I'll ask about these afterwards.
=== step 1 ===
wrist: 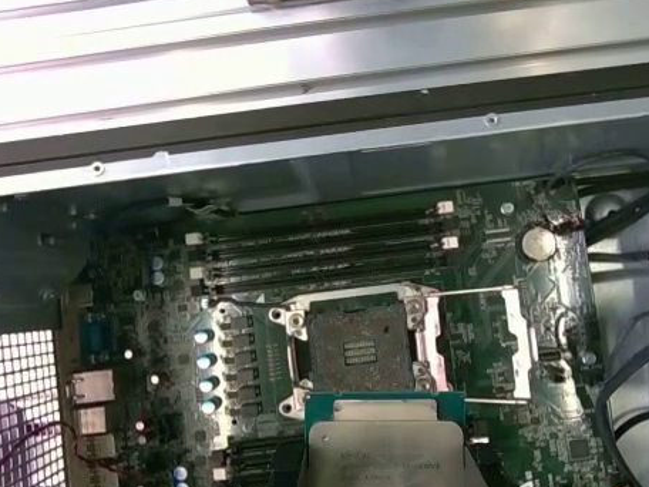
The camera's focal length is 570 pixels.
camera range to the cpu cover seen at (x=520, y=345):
0.33m
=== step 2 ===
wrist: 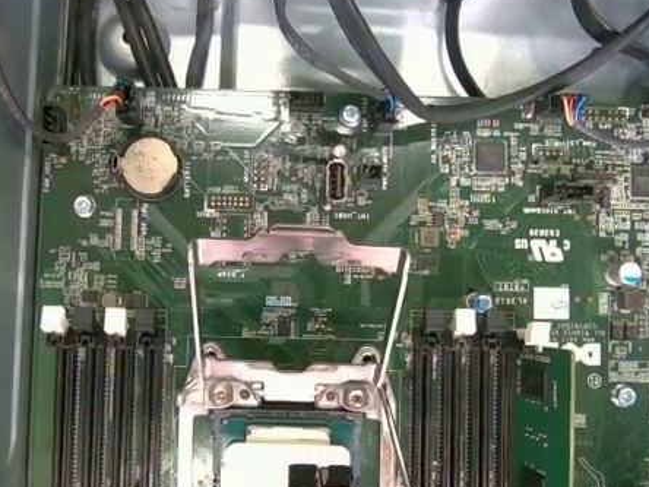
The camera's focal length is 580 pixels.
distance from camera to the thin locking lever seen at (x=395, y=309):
0.21m
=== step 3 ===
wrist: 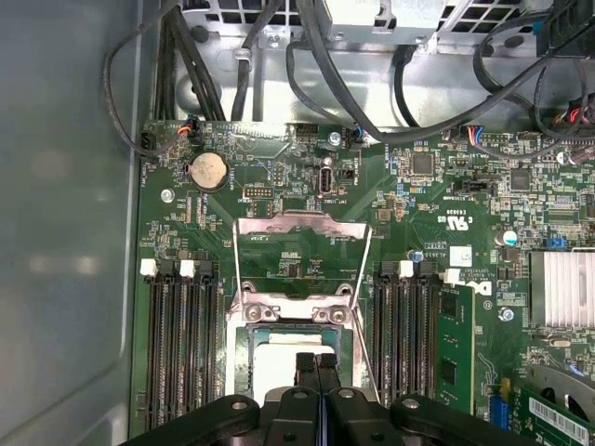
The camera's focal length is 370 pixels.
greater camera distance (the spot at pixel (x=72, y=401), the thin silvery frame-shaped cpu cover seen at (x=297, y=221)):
the thin silvery frame-shaped cpu cover seen at (x=297, y=221)
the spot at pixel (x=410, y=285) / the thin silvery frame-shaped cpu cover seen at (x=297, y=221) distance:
0.07m
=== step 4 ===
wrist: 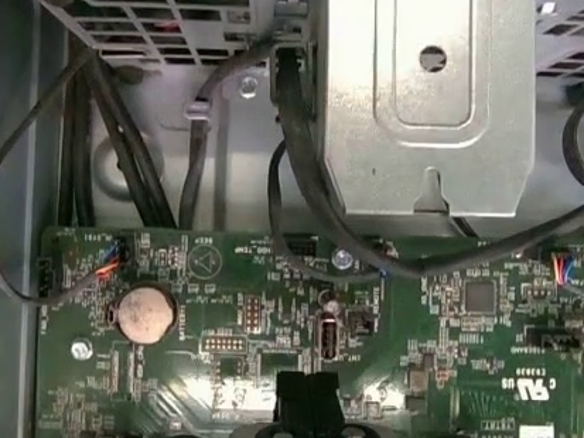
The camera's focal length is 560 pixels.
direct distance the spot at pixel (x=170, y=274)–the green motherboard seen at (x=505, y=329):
0.13m
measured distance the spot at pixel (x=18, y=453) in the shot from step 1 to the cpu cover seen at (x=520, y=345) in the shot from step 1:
0.27m
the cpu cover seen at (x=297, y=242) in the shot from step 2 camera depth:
0.21m
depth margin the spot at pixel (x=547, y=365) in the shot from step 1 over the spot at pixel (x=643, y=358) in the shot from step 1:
0.05m
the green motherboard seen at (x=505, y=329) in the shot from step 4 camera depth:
0.21m
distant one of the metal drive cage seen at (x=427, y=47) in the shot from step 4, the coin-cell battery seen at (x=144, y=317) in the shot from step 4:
the coin-cell battery
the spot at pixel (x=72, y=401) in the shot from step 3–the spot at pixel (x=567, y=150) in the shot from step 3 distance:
0.29m
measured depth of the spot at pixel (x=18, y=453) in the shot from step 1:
0.27m
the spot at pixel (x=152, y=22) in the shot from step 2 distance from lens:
0.22m
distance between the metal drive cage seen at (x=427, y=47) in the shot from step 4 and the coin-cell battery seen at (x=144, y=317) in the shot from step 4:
0.13m
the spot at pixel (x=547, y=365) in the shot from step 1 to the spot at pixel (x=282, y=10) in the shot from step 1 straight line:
0.28m
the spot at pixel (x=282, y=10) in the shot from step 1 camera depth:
0.38m
